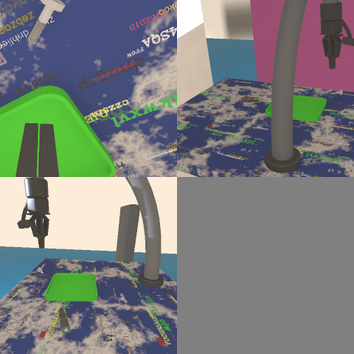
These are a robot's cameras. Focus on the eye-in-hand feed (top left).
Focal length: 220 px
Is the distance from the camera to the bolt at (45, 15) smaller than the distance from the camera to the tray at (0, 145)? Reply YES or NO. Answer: YES
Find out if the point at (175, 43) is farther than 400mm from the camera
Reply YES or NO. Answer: NO
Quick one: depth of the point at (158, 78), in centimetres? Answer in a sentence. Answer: The point at (158, 78) is at a depth of 23.6cm.
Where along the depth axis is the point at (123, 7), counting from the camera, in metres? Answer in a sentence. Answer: The camera sees the point at (123, 7) at a depth of 0.184m.
